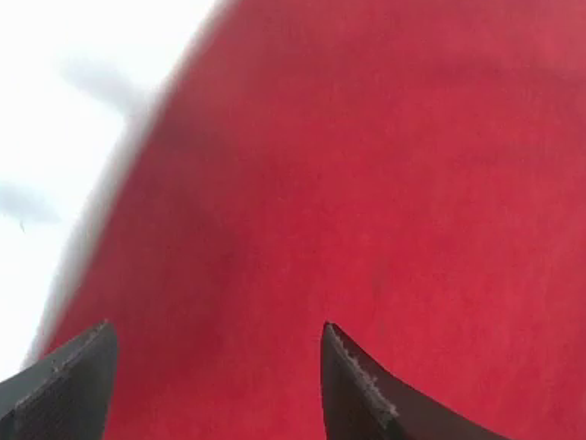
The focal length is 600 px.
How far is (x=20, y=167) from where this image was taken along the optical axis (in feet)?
0.496

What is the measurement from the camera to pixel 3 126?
146 millimetres

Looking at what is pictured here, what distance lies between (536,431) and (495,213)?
165 mm

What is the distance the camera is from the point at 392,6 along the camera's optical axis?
7.75 inches

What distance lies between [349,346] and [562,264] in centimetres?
20.8

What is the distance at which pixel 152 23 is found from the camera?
0.158 metres

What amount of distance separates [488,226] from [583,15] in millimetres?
88

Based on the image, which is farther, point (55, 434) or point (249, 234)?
point (249, 234)

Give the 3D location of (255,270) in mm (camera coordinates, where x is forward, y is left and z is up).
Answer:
(198, 13, -17)

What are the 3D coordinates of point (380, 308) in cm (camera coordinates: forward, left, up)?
(24.0, -3.4, -3.6)

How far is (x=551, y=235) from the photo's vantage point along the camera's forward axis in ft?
0.939

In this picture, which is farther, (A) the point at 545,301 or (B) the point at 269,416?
(A) the point at 545,301

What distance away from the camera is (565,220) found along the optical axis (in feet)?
0.943

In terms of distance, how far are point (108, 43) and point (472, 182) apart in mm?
153

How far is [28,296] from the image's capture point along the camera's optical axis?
0.163 meters

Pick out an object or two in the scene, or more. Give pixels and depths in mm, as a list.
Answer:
- red cloth (421,187): 230 mm

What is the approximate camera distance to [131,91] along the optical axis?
161 millimetres
